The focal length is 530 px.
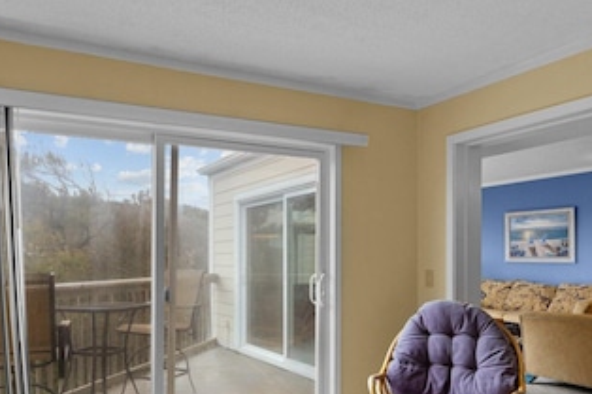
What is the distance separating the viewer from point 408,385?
3.17m

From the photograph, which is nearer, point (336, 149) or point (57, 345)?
point (57, 345)

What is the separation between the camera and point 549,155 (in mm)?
7008

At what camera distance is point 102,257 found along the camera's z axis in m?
3.08

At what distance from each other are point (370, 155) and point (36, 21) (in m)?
2.38

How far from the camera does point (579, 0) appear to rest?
2.80 metres

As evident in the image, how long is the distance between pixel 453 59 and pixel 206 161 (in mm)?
1641

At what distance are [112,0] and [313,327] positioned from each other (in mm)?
2459

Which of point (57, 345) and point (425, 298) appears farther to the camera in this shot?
point (425, 298)

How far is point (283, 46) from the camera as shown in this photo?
3179mm

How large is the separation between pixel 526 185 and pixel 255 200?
6.38 meters

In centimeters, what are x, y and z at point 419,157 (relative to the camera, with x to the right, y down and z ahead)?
(94, -28, 432)

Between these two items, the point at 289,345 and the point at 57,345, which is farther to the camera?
the point at 289,345

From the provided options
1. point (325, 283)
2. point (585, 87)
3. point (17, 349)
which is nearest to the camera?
point (17, 349)

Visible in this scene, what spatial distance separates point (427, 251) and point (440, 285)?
11.5 inches

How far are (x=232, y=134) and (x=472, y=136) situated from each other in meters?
1.67

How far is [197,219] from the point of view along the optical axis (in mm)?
3390

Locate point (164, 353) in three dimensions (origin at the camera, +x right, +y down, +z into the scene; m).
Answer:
(-0.83, 0.99, 3.19)

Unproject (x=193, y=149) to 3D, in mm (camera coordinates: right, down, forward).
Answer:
(-666, -286, 3418)

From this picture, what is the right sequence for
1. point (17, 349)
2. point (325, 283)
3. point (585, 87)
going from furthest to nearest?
point (325, 283)
point (585, 87)
point (17, 349)

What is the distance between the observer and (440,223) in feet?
13.4

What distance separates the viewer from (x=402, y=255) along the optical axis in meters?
4.17

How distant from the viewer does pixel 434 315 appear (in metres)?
3.32
